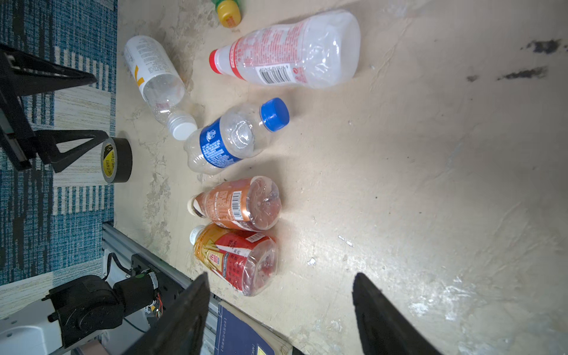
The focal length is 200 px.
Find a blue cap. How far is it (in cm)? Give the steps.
Location: (275, 114)
Endpoints: (262, 120), (287, 108)
Size in the image = √((287 − 262)² + (120 − 108)²) = 28 px
Real size ≈ 3.0 cm
Depth = focal length × real size / size in the image = 200 × 3.0 / 28 = 21.4 cm
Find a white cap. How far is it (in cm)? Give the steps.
Location: (182, 126)
Endpoints: (170, 132), (194, 121)
Size in the image = √((194 − 170)² + (132 − 121)²) = 26 px
Real size ≈ 3.8 cm
Depth = focal length × real size / size in the image = 200 × 3.8 / 26 = 29.2 cm
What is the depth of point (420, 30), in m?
0.175
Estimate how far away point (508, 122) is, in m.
0.148
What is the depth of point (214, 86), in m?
0.321
